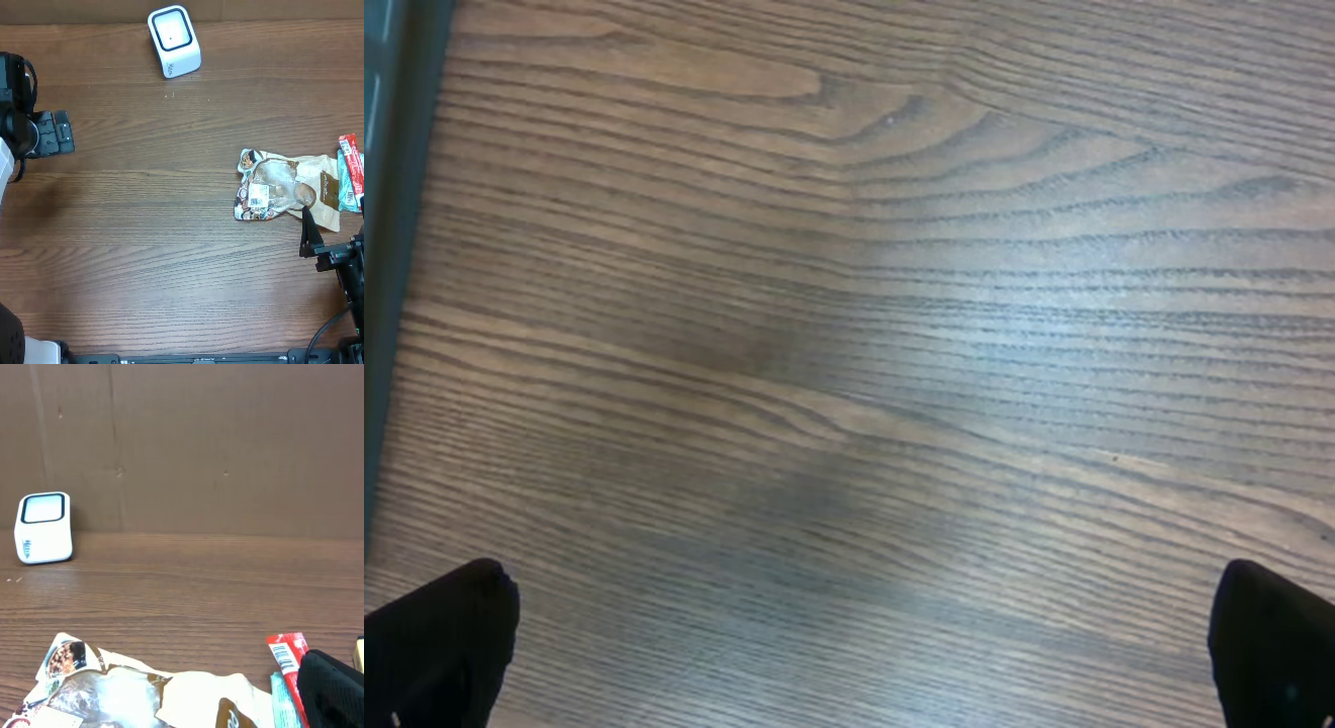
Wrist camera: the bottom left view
Between the white barcode scanner at (44, 529) and the red stick packet at (287, 655), the distance is 392 millimeters.
Out of the white barcode scanner at (44, 529) and the crumpled brown-and-white snack bag at (156, 693), the one further from the camera is the white barcode scanner.
The width across the white barcode scanner at (44, 529) works out to 90 millimeters.
